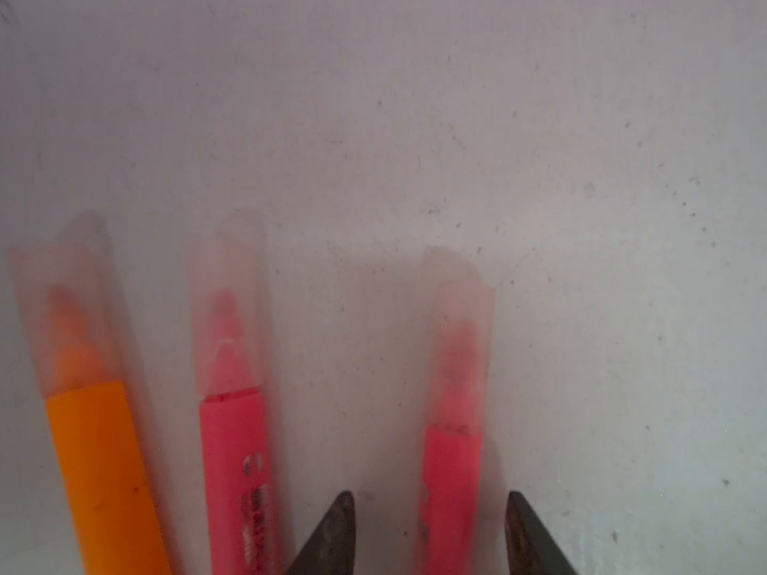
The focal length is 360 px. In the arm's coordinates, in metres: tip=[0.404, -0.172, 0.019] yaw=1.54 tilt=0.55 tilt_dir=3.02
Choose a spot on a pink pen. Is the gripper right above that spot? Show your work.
Pink pen: at (449, 497)
Going straight down, the gripper lands at: (428, 514)
Offset right in the picture: about 0.006 m
Offset up in the picture: about 0.005 m
Picture right, in the arm's axes = (cos(yaw), sin(yaw)) = (cos(1.54), sin(1.54)) = (0.031, 1.000)
Picture up, in the arm's axes = (-sin(yaw), cos(yaw)) = (-1.000, 0.031)
Move = offset right * picture right + offset up * picture up = 0.006 * (0.031, 1.000) + 0.005 * (-1.000, 0.031) = (-0.005, 0.006) m
Goal = tip + move = (0.404, -0.172) + (-0.005, 0.006) = (0.399, -0.166) m
Length of the move = sqrt((-0.005)^2 + 0.006^2) = 0.008 m
Lined up (within 0.02 m)? 0.008 < 0.02, so yes
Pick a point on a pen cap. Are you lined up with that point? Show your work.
Pen cap: at (459, 332)
Going straight down, the gripper lands at: (428, 514)
Offset right in the picture: about 0.010 m
Offset up in the picture: about 0.046 m
Picture right, in the arm's axes = (cos(yaw), sin(yaw)) = (cos(1.54), sin(1.54)) = (0.031, 1.000)
Picture up, in the arm's axes = (-sin(yaw), cos(yaw)) = (-1.000, 0.031)
Move = offset right * picture right + offset up * picture up = 0.010 * (0.031, 1.000) + 0.046 * (-1.000, 0.031) = (-0.046, 0.011) m
Goal = tip + move = (0.404, -0.172) + (-0.046, 0.011) = (0.358, -0.161) m
Length of the move = sqrt((-0.046)^2 + 0.011^2) = 0.047 m
Lined up (within 0.02 m)? 0.047 >= 0.02, so no
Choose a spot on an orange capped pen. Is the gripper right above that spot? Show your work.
Orange capped pen: at (104, 497)
Going straight down, the gripper lands at: (428, 514)
Offset right in the picture: about -0.081 m
Offset up in the picture: about 0.007 m
Picture right, in the arm's axes = (cos(yaw), sin(yaw)) = (cos(1.54), sin(1.54)) = (0.031, 1.000)
Picture up, in the arm's axes = (-sin(yaw), cos(yaw)) = (-1.000, 0.031)
Move = offset right * picture right + offset up * picture up = -0.081 * (0.031, 1.000) + 0.007 * (-1.000, 0.031) = (-0.010, -0.081) m
Goal = tip + move = (0.404, -0.172) + (-0.010, -0.081) = (0.394, -0.253) m
Length of the move = sqrt((-0.010)^2 + (-0.081)^2) = 0.082 m
Lined up (within 0.02 m)? 0.082 >= 0.02, so no
